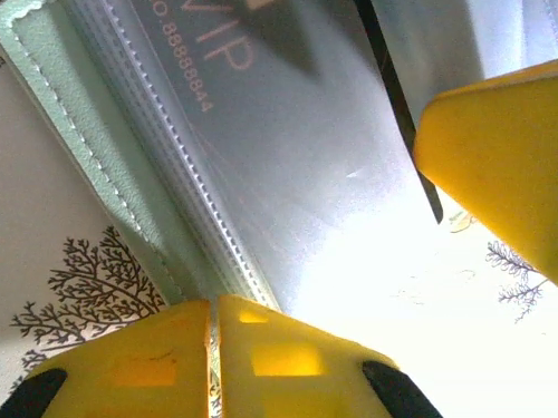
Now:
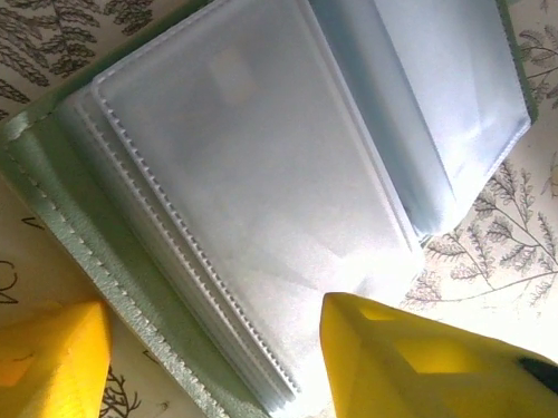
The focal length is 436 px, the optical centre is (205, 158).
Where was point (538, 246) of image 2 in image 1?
out of view
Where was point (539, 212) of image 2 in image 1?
out of view
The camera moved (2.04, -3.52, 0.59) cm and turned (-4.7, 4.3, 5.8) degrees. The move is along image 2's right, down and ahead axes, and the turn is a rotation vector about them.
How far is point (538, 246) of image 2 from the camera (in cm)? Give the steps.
Match in image 1: out of view, so can't triangulate
Depth ≈ 18.0 cm
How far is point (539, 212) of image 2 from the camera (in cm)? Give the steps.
Match in image 1: out of view, so can't triangulate
Depth ≈ 17.9 cm
